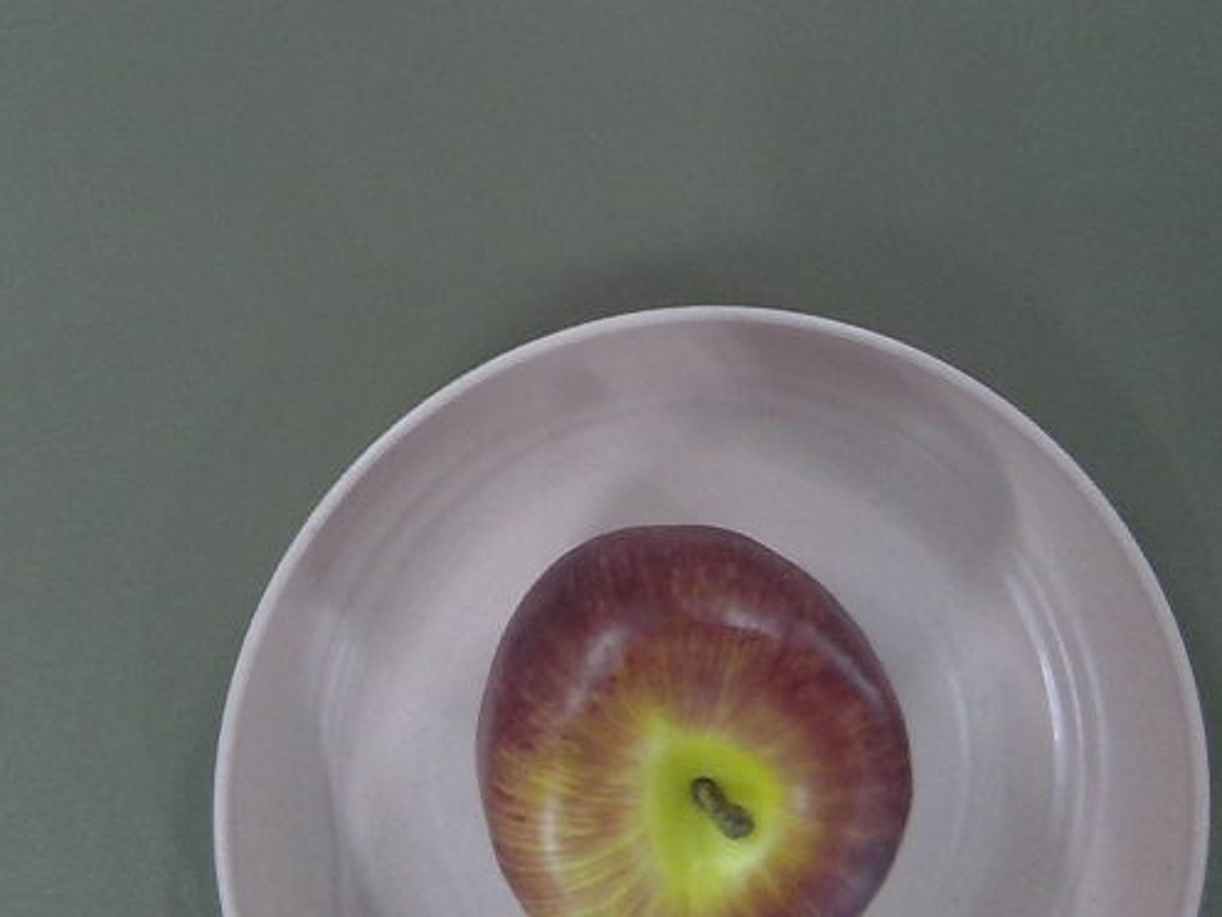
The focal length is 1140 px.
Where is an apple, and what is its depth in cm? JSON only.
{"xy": [698, 758], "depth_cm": 19.0}
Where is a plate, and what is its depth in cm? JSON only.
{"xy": [1006, 550], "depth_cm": 25.1}
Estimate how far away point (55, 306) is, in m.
0.265
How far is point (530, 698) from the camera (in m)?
0.195
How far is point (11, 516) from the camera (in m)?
0.264
